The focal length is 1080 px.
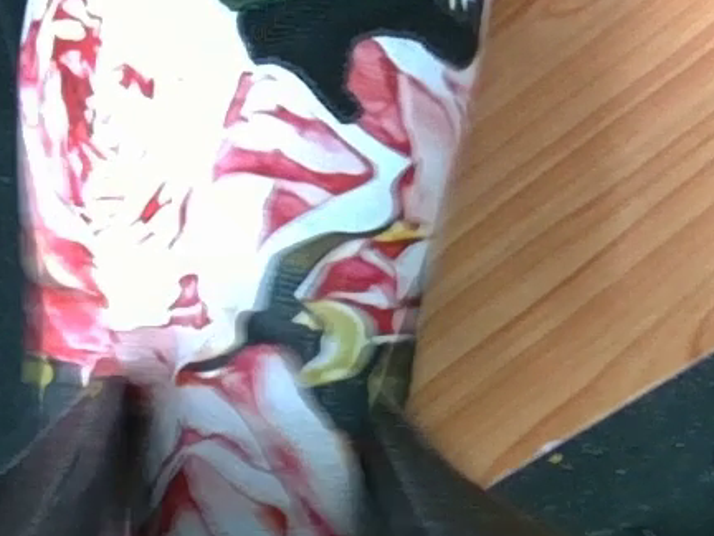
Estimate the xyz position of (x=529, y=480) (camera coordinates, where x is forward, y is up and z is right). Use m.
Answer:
(0.168, -0.033, 0.026)

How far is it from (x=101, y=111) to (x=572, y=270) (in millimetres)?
77

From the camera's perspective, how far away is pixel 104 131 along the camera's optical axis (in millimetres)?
117

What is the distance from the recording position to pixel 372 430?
128mm

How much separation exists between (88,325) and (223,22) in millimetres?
38

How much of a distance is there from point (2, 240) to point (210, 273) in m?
0.094

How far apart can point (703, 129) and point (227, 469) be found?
0.271ft

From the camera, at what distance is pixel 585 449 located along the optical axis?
0.540 ft

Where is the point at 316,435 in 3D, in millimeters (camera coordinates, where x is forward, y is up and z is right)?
(123, -19, -5)

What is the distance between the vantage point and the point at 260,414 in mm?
122

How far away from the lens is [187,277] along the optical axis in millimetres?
119

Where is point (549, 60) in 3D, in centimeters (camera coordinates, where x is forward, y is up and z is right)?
(16.3, 3.1, 2.8)

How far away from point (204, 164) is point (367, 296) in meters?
0.024

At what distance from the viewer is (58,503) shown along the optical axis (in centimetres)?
9.8

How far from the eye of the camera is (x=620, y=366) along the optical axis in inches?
6.32

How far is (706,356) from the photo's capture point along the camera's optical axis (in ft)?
0.514

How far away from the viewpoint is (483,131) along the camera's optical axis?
167 millimetres
